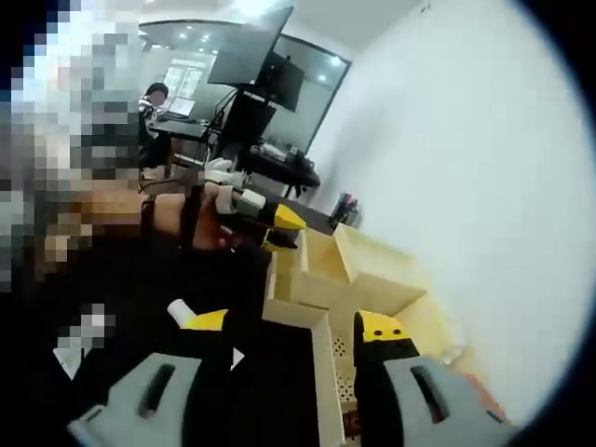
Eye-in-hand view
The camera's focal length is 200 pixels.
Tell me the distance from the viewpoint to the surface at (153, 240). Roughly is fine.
30 centimetres
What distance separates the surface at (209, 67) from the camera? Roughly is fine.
193 centimetres
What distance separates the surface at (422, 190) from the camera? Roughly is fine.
47 centimetres
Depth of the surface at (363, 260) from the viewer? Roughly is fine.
27 centimetres
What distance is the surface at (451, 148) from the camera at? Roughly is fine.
38 centimetres
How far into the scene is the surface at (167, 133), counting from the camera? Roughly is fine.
58 centimetres
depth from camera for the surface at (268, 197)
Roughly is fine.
73 centimetres
